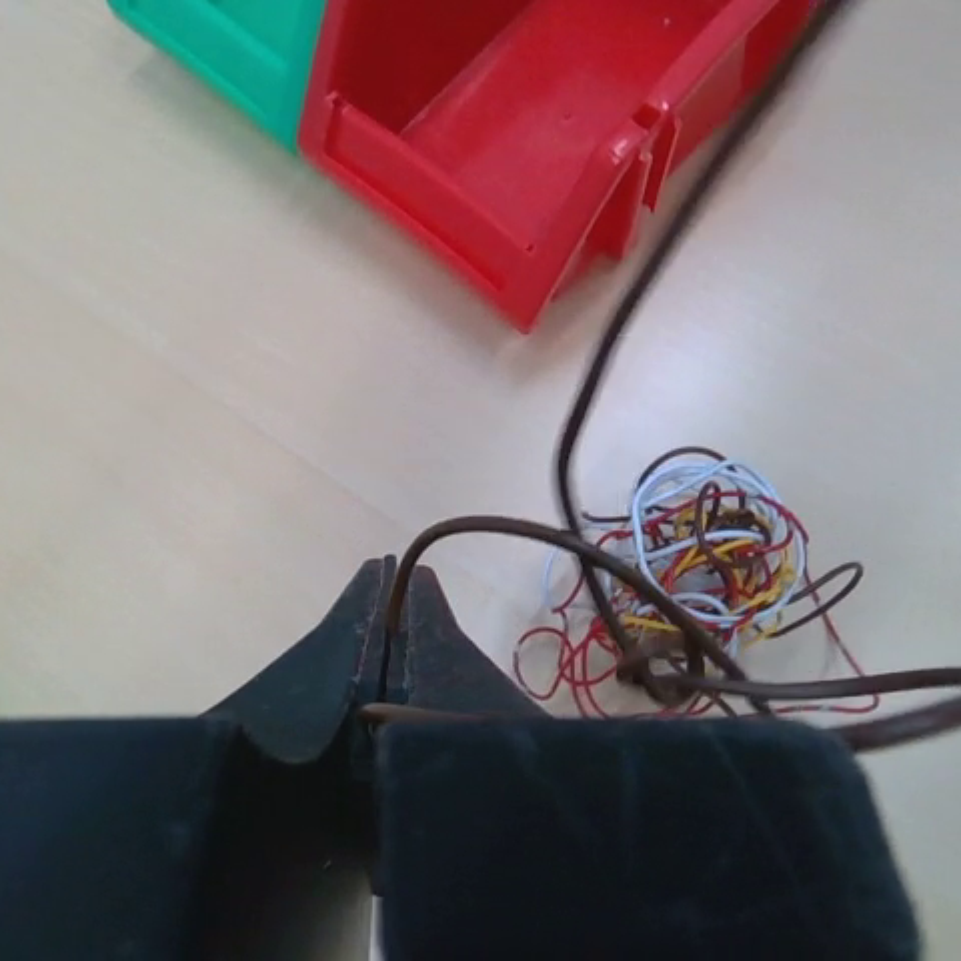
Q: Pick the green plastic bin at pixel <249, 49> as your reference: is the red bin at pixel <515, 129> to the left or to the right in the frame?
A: right
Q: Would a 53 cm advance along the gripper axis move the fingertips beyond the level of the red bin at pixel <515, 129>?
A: yes
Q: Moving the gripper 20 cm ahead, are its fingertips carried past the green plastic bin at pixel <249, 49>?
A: no
